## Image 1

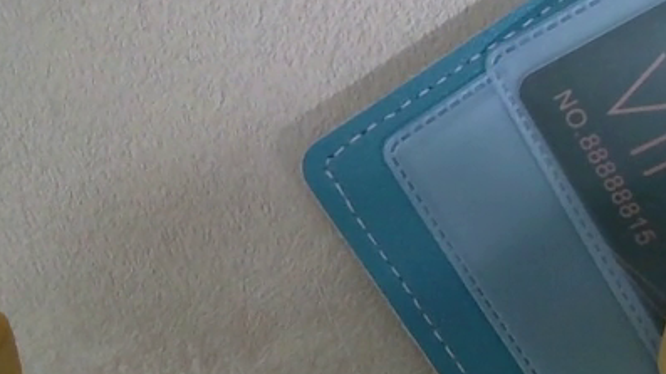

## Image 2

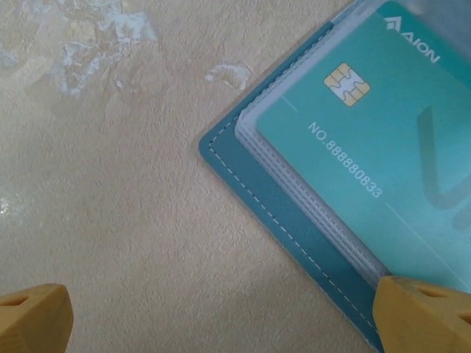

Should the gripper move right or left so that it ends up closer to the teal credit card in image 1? right
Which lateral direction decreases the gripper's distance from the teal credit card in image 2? right
